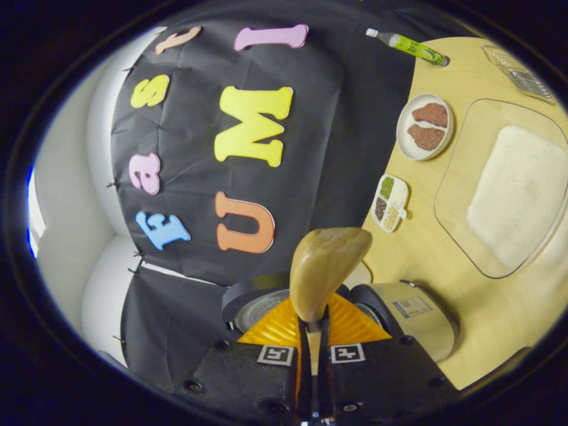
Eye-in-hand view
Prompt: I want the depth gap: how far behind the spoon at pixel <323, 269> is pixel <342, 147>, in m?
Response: Approximately 0.550 m.

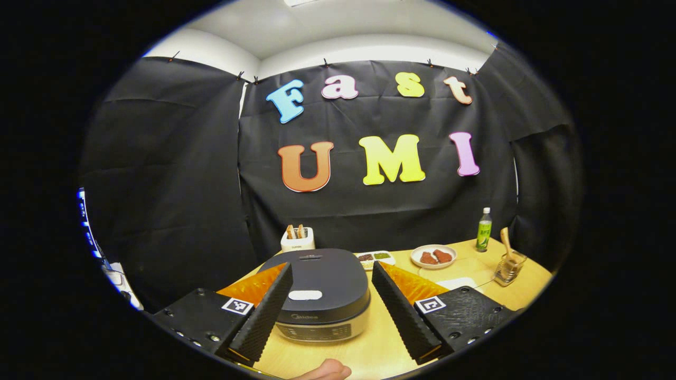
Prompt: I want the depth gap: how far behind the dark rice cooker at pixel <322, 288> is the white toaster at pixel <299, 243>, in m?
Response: Approximately 0.326 m.

